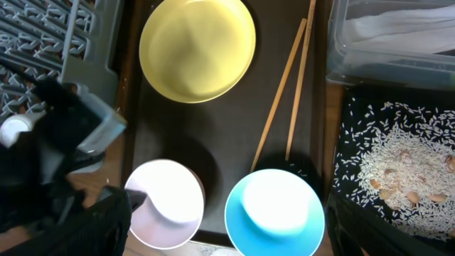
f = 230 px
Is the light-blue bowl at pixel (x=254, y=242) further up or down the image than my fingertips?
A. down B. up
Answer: A.
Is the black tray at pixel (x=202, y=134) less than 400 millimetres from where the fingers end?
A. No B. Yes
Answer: B.
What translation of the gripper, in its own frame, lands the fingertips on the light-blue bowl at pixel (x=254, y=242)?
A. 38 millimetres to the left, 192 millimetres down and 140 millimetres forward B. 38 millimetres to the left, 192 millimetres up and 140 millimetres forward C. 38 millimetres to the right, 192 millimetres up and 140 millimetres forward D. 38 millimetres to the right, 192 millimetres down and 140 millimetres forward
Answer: D.
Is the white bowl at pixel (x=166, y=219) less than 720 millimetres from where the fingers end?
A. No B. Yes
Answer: B.
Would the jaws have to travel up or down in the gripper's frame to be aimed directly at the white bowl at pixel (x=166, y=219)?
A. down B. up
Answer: A.
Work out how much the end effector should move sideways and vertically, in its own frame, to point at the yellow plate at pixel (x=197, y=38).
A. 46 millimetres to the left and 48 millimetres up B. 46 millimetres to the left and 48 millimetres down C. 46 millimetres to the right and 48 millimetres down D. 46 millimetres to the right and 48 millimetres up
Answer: A.
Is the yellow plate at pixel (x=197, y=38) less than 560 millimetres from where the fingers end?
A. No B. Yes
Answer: B.
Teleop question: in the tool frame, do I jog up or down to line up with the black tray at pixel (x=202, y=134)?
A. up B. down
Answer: B.
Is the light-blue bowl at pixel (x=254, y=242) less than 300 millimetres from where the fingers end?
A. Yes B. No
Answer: A.
